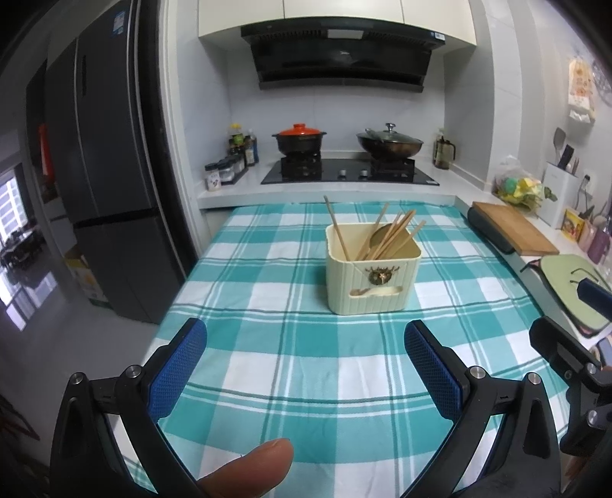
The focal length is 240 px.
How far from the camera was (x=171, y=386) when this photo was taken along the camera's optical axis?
2.79 inches

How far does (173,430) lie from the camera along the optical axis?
9.29 inches

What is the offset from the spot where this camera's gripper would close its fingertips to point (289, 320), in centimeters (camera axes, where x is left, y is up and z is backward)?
(2.7, -8.7, -29.3)

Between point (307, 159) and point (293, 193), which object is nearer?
point (293, 193)

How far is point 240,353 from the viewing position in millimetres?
364

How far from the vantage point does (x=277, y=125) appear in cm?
119.8

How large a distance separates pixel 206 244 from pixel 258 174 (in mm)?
406

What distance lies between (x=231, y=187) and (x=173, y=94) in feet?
1.511

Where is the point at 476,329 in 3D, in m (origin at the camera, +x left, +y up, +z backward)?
(-0.335, -0.147, -0.354)

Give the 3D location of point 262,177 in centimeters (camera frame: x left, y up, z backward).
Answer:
(18.3, 34.0, -100.3)

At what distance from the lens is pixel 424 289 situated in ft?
1.520

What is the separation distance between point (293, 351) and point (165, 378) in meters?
0.322

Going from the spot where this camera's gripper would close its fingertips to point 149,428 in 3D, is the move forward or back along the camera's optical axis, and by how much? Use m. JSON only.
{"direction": "back", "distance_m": 0.089}

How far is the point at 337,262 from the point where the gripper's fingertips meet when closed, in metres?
0.240

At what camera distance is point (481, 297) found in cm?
41.6

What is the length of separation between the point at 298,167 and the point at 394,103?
0.715 meters

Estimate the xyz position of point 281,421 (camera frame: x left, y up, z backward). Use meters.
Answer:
(0.031, -0.231, -0.265)

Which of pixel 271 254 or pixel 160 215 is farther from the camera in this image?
pixel 160 215

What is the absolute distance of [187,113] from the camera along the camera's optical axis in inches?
27.83

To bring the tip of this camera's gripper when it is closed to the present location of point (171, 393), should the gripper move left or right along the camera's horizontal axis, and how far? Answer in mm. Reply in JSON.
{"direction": "left", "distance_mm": 52}

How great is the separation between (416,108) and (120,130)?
1486 mm

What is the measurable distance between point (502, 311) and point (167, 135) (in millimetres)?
1095

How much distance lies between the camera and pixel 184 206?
2.633 ft

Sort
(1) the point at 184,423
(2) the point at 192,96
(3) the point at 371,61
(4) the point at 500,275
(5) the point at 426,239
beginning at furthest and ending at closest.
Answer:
(3) the point at 371,61 → (2) the point at 192,96 → (5) the point at 426,239 → (4) the point at 500,275 → (1) the point at 184,423

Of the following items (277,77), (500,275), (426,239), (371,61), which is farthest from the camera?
(277,77)

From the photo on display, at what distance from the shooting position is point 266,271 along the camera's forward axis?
54.6 centimetres

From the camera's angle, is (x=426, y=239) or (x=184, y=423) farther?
(x=426, y=239)
